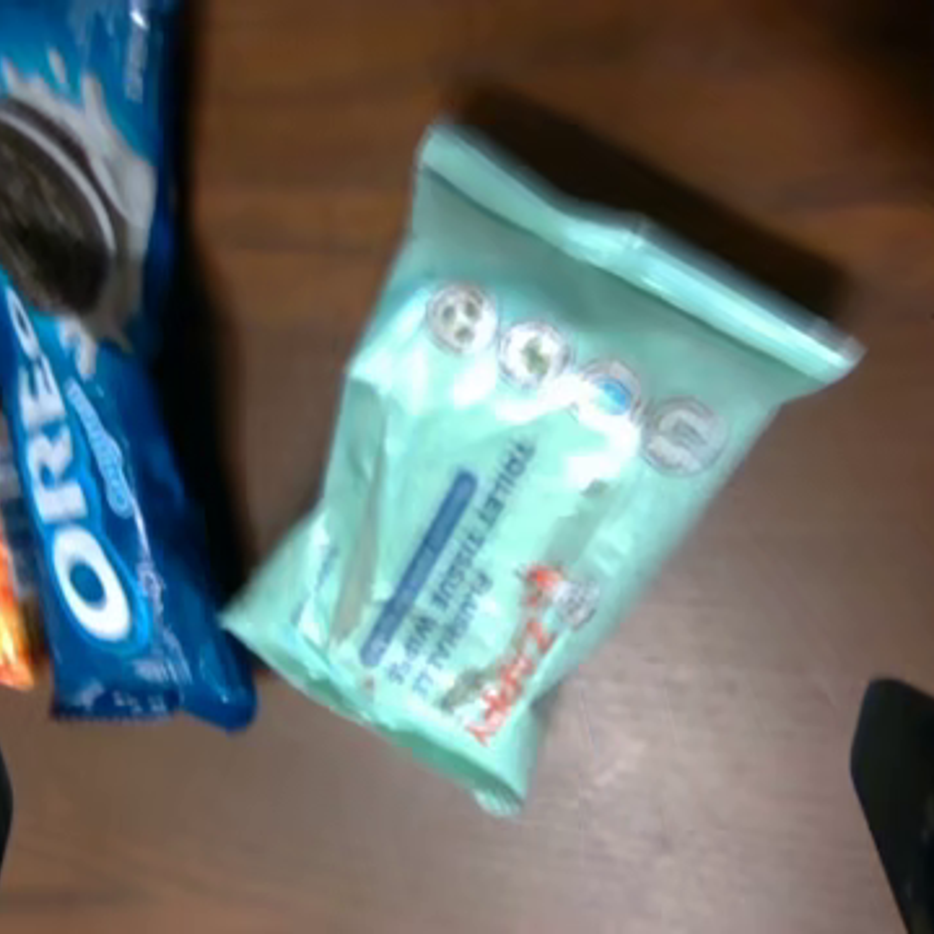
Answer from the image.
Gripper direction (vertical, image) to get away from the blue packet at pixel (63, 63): down.
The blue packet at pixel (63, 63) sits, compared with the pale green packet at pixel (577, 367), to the left in the photo.
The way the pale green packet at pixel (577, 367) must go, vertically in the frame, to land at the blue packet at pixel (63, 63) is up.
